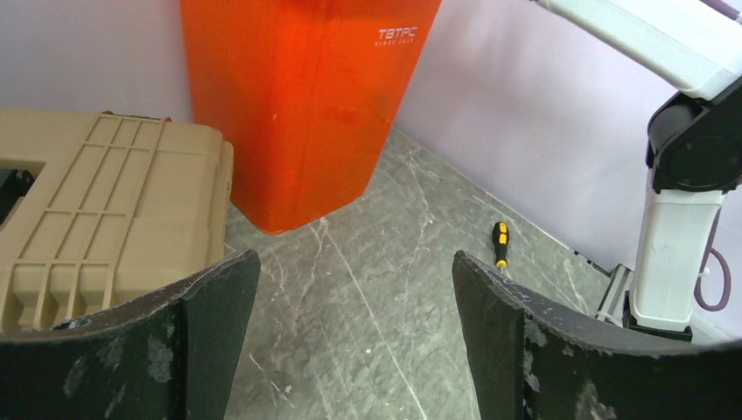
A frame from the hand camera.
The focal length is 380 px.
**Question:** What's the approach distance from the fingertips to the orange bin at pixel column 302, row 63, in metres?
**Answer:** approximately 0.293 metres

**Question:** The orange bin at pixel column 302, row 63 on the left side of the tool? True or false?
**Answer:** true

